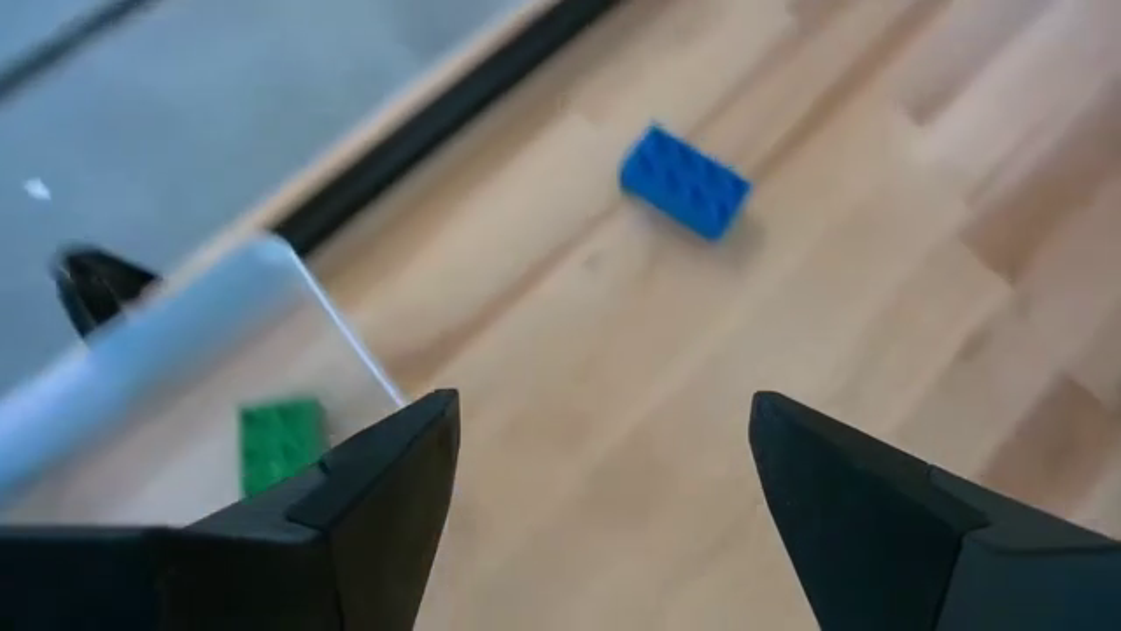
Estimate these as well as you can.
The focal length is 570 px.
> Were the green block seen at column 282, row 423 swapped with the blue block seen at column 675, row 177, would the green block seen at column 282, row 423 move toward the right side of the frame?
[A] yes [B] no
A
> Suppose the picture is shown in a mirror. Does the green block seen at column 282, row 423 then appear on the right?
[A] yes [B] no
A
